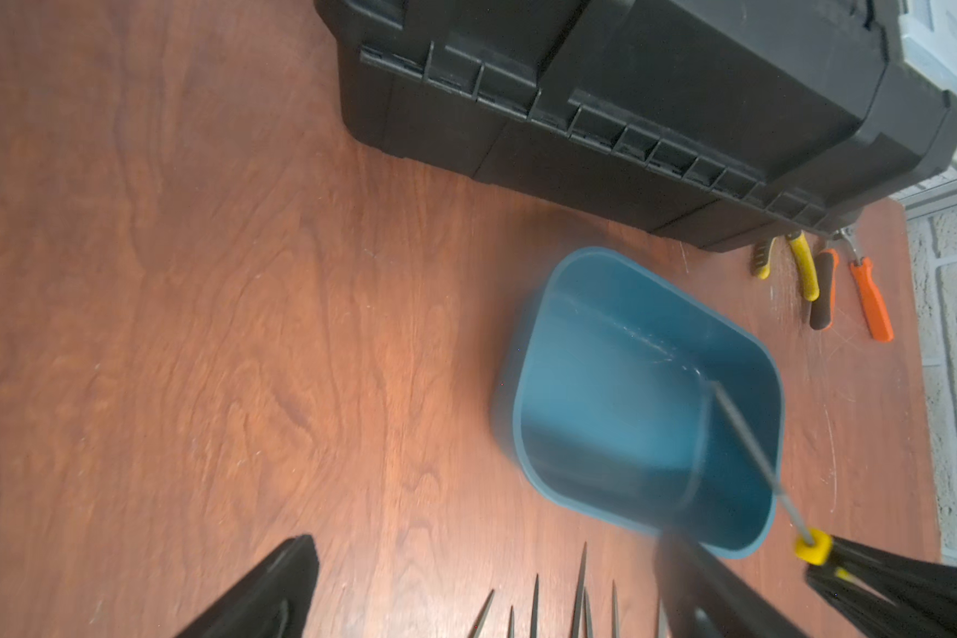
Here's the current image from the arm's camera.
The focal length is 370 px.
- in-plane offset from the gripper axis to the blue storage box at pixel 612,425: Right by 0.106m / down by 0.123m
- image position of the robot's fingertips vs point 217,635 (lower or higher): Higher
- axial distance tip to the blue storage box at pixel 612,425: 0.190m
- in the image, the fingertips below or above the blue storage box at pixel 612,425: Below
